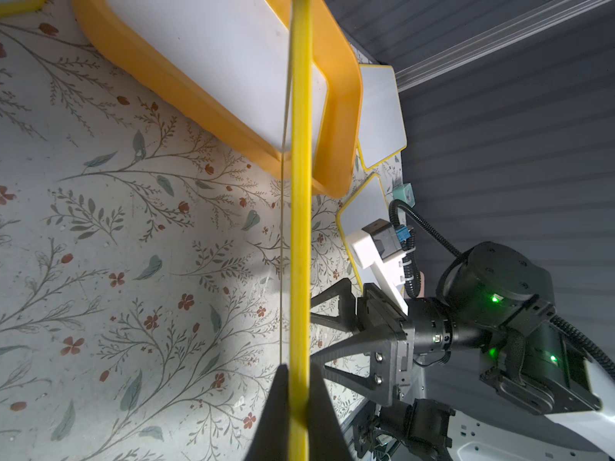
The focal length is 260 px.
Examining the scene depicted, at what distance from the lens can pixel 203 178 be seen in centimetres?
28.9

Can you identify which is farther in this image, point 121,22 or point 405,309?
point 405,309

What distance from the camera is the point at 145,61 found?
201 mm

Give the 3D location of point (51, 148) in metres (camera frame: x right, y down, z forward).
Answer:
(-0.200, -0.060, 0.192)

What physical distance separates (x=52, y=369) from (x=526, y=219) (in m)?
0.85

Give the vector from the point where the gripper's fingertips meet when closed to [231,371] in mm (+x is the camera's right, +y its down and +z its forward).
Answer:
(-86, 106, 208)

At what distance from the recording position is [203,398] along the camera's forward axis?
10.81 inches

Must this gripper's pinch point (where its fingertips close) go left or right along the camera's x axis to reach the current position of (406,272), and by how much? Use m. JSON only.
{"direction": "right", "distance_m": 0.111}

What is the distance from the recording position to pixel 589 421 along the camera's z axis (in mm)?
247

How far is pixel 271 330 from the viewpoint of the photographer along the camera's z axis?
13.91 inches

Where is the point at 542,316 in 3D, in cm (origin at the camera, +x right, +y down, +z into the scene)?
(19.6, 6.7, 22.6)

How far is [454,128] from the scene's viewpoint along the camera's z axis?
0.71m

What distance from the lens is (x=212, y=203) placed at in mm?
295

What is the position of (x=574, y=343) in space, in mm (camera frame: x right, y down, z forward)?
(269, 107, 274)

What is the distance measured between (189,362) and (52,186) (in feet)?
0.63

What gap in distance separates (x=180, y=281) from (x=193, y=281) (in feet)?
0.05

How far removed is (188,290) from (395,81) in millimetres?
799

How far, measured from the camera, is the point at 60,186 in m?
0.20

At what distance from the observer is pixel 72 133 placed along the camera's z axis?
0.664 ft

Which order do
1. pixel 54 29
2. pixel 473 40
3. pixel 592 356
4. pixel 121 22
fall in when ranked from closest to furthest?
pixel 121 22 < pixel 54 29 < pixel 592 356 < pixel 473 40

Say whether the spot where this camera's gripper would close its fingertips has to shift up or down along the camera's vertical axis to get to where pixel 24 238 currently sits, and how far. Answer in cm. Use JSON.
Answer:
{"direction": "up", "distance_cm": 4.5}

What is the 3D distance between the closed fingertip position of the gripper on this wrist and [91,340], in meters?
0.21

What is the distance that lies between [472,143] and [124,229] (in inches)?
30.82

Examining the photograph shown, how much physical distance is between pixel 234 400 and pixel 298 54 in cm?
34.2

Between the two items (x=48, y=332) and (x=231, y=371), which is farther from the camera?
(x=231, y=371)

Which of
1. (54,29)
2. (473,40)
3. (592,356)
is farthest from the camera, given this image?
(473,40)

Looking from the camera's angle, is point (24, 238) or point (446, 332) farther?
point (446, 332)
